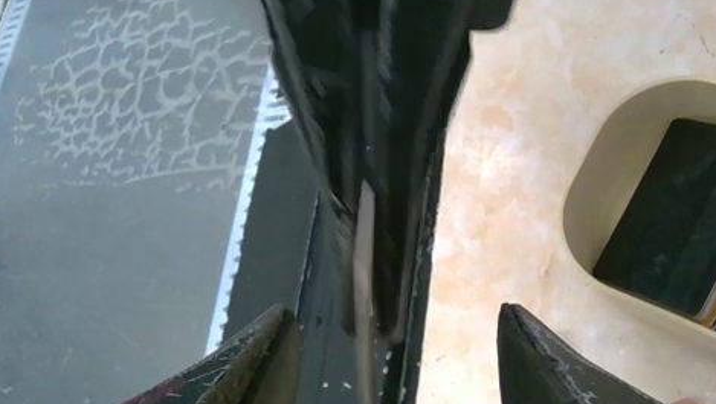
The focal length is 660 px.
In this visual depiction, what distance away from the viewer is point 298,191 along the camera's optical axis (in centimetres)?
41.6

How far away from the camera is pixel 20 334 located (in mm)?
508

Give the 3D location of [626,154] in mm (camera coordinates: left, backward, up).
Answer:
(-123, -294, 22)

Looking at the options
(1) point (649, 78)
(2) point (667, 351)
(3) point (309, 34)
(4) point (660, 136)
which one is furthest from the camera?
(1) point (649, 78)

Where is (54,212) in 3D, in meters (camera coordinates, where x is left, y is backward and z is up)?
(0.239, -0.542, -0.009)

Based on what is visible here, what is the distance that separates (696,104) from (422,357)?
179 mm

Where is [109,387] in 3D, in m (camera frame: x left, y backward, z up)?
(0.161, -0.439, -0.122)

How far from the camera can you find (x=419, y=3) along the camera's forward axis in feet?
0.354

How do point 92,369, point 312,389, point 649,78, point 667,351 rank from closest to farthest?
point 667,351 → point 649,78 → point 312,389 → point 92,369

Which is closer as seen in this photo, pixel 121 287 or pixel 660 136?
pixel 660 136

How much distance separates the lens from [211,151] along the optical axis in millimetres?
471

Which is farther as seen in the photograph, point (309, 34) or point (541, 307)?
point (541, 307)

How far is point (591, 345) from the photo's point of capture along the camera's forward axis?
295 millimetres

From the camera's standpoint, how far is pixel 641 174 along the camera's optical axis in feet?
0.973

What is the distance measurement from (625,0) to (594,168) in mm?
121

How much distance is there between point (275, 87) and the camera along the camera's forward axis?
1.522ft

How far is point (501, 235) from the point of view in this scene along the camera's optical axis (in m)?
0.339

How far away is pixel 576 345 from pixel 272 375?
0.216 metres

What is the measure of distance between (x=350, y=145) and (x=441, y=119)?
1.7cm

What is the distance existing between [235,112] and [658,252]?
30.5 centimetres

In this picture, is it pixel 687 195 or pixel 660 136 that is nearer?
pixel 687 195

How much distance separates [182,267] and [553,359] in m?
0.370

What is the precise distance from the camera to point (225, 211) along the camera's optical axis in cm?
44.3
